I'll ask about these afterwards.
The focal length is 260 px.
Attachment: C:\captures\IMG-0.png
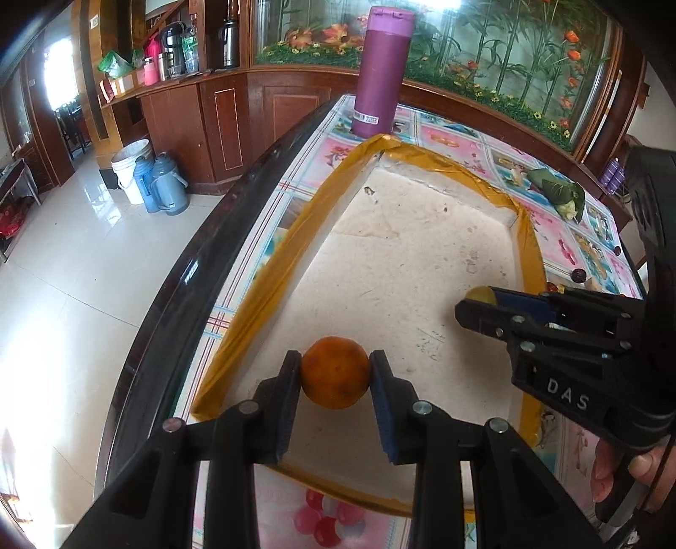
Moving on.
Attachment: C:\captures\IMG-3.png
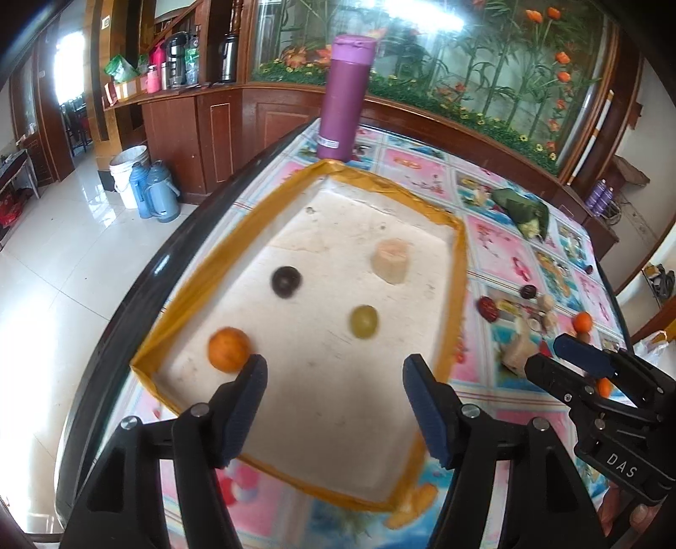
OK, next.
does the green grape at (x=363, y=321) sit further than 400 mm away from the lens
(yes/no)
No
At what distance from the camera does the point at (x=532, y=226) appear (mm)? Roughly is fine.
About 350 mm
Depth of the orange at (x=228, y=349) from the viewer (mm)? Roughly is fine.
About 155 mm
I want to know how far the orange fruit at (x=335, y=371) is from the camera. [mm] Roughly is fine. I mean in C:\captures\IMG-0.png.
About 107 mm
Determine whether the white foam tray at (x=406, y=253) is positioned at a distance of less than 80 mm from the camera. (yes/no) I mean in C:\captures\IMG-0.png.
No
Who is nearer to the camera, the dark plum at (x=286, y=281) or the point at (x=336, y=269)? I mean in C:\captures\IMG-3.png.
The dark plum at (x=286, y=281)
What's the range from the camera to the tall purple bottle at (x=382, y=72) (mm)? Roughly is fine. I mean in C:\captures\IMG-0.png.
About 250 mm
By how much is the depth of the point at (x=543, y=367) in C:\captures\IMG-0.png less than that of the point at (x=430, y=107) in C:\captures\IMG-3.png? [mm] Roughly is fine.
868 mm
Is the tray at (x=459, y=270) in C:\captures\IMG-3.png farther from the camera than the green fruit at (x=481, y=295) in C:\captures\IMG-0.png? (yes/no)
Yes
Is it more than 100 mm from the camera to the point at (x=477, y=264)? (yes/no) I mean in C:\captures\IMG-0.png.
Yes
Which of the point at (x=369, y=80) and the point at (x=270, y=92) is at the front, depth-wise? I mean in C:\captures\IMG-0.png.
The point at (x=369, y=80)
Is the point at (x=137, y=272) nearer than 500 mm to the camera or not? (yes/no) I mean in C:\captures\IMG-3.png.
No
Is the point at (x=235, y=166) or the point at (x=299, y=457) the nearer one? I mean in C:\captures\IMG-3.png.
The point at (x=299, y=457)
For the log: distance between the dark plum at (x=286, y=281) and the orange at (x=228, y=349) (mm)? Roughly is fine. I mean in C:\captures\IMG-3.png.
About 74 mm
